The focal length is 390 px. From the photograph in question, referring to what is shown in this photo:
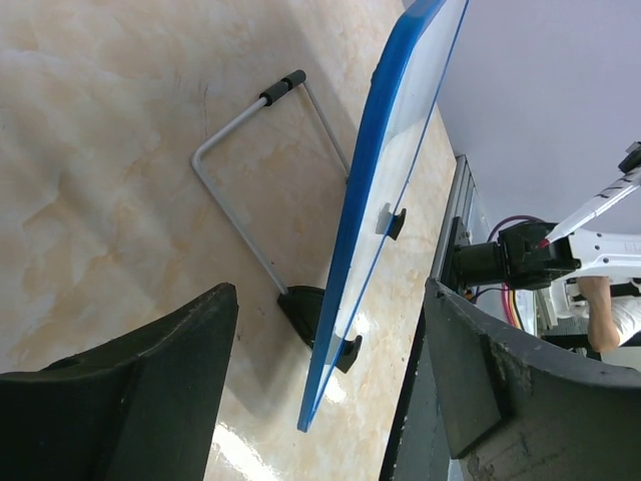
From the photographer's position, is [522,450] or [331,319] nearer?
[522,450]

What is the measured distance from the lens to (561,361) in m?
0.073

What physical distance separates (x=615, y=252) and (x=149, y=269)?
0.558 meters

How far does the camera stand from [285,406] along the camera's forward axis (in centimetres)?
24.4

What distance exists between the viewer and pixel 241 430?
21.2 cm

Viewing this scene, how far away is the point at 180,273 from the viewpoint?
0.643 feet

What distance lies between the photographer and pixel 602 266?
19.48 inches

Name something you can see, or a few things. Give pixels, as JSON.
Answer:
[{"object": "wire stand", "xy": [222, 201]}]

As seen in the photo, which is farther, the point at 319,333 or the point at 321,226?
the point at 321,226

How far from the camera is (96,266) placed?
6.37 inches

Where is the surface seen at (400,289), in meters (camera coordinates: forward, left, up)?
(0.424, -0.081, -0.052)

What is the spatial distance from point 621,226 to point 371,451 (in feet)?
2.513

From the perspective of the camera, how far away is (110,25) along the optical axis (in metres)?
0.185

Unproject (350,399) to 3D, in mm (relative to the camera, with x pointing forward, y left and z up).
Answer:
(306, -19, -124)

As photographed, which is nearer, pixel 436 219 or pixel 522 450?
pixel 522 450

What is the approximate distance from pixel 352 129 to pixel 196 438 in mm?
332

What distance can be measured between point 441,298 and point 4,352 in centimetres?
14.8

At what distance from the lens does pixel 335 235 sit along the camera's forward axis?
32.6cm
